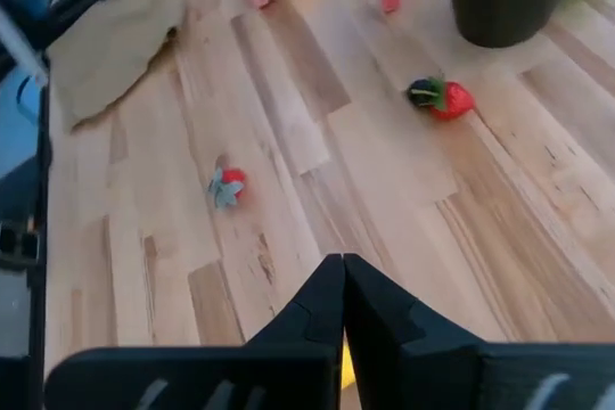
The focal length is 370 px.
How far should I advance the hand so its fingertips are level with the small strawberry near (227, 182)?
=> 24.6cm
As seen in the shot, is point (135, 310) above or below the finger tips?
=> Below
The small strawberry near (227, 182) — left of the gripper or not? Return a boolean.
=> True
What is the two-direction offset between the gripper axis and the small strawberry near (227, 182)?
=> 9.3cm left / 4.9cm down
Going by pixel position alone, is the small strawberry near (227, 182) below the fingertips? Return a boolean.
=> False
